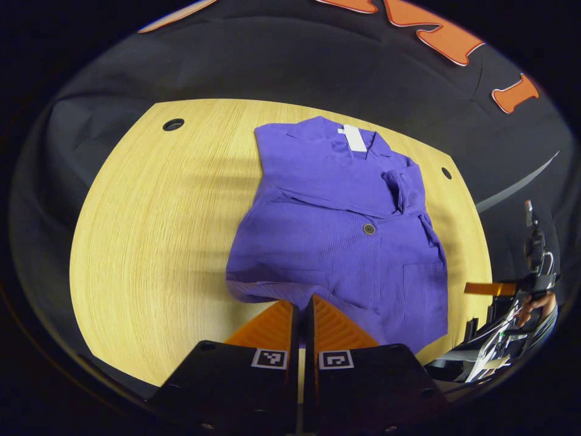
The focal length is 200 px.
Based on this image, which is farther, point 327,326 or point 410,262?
point 410,262

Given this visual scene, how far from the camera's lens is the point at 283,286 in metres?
0.149

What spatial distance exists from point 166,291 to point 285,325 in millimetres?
226

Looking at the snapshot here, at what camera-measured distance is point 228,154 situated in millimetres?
356

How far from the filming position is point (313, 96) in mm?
425

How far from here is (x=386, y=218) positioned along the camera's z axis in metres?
0.333

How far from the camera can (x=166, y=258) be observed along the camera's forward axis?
246 mm

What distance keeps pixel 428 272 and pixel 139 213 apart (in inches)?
22.16

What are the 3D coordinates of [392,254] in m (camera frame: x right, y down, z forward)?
(0.184, 0.073, 0.310)

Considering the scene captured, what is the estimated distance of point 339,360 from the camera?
5.8cm

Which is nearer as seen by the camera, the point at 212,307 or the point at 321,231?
the point at 212,307

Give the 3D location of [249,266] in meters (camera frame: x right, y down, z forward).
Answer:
(-0.058, 0.078, 0.262)

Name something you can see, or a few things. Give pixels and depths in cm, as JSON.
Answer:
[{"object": "wooden table", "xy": [156, 230], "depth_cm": 26.2}]

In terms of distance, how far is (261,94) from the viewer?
1.393 feet

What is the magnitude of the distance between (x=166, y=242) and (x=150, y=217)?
6.5 centimetres

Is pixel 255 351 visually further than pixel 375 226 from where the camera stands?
No

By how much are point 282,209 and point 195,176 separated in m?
0.177

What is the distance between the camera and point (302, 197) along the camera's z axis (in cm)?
31.9
